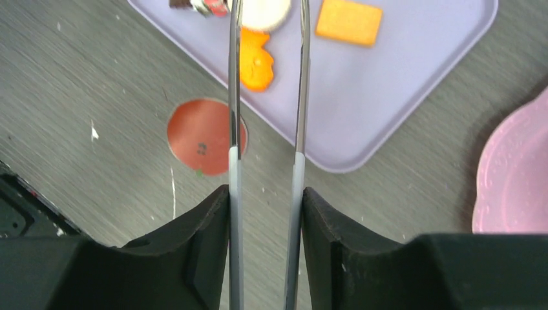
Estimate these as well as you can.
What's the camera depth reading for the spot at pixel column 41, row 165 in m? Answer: 0.318m.
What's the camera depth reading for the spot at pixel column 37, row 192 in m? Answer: 0.322m.
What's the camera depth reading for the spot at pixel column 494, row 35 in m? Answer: 0.253m.
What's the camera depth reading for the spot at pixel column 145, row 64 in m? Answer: 0.294m.
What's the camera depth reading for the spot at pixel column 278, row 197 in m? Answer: 0.290m.
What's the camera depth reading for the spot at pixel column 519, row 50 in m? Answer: 0.252m.
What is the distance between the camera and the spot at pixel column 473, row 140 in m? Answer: 0.263m.
